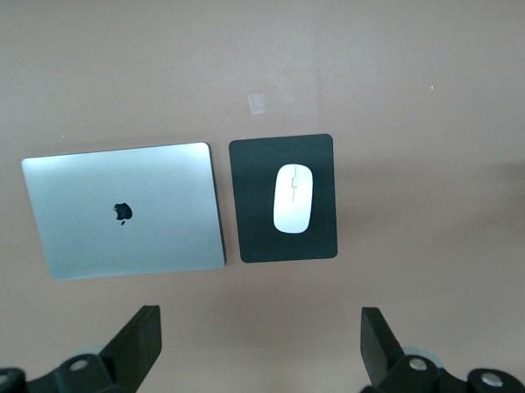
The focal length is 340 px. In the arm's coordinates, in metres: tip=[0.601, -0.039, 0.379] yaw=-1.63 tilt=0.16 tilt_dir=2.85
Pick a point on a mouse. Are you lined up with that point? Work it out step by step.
Mouse: pixel (294, 178)
Spot straight below the gripper: (285, 168)
Gap right in the picture ≈ 0.015 m
Gap up in the picture ≈ -0.016 m
Picture right, in the arm's axes = (cos(yaw), sin(yaw)) = (cos(-1.63), sin(-1.63)) = (-0.059, -0.998)
Picture up, in the arm's axes = (-sin(yaw), cos(yaw)) = (0.998, -0.059)
Move = gap right · picture right + gap up · picture up = 0.015 · (-0.059, -0.998) + (-0.016) · (0.998, -0.059) = (-0.017, -0.014) m
Goal = tip + move = (0.601, -0.039) + (-0.017, -0.014) = (0.584, -0.053) m
Distance to move = √((-0.017)² + (-0.014)²) = 0.022 m
Lined up (within 0.02 m)? 0.022 ≥ 0.02, so no
